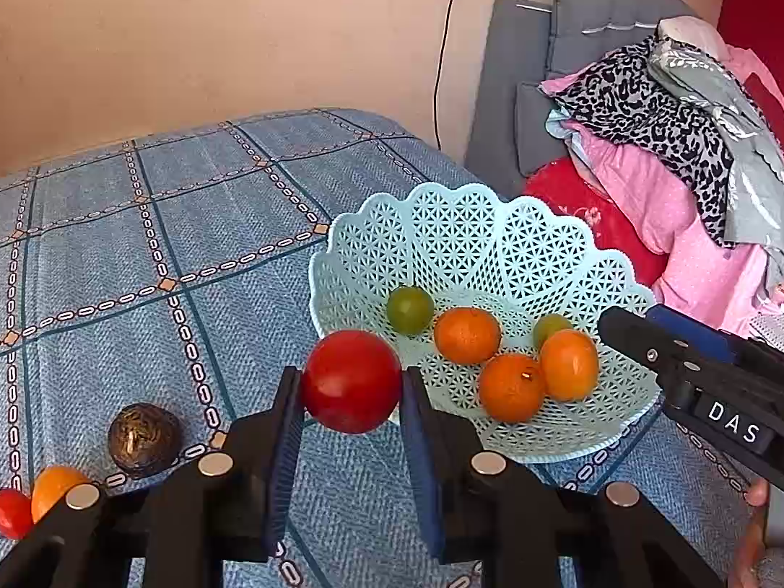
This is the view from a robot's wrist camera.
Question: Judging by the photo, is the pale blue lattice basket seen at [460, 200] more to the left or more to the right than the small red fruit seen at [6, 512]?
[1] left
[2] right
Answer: [2]

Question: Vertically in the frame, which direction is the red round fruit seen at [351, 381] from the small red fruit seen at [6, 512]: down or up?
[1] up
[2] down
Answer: [1]

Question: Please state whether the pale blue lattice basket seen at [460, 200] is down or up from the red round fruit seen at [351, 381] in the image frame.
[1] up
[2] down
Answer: [1]

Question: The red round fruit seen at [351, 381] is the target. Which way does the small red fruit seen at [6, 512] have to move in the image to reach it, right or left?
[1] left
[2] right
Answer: [2]

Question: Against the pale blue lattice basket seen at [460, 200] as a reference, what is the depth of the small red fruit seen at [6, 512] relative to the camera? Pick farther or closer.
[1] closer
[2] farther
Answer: [1]

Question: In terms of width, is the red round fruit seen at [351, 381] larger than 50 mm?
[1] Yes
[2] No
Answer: [2]

